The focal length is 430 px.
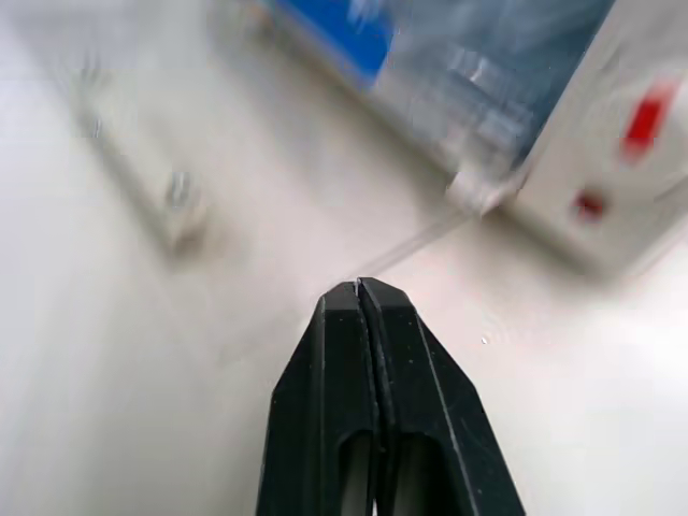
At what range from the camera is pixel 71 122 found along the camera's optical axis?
0.795 feet

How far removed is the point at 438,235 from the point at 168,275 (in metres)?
0.125

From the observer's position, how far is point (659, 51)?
0.132 m

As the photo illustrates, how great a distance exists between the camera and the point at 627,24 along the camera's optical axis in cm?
13.8

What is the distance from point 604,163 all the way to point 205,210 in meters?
0.170

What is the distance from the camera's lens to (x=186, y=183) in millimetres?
203

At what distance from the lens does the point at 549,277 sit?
19.4 cm

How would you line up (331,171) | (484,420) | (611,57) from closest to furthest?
(484,420), (611,57), (331,171)

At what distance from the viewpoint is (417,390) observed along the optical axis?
0.061m

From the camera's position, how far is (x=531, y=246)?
204mm

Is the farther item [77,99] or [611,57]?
[77,99]

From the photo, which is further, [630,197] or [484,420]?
[630,197]

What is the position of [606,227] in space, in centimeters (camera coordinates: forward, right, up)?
(17.2, 10.9, 1.2)

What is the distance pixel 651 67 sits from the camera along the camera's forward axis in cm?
13.3

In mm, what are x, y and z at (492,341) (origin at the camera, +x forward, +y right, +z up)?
(173, 63, -34)

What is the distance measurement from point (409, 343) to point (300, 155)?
0.616ft

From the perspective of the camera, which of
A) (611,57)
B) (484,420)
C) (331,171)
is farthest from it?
(331,171)

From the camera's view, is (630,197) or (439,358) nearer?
(439,358)

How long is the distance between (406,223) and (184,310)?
0.110 metres

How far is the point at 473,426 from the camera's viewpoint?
2.32 inches

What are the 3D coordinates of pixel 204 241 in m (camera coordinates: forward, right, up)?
(0.195, -0.061, 0.007)

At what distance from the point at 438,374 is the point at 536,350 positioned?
126 mm

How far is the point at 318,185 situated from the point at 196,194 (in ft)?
0.205
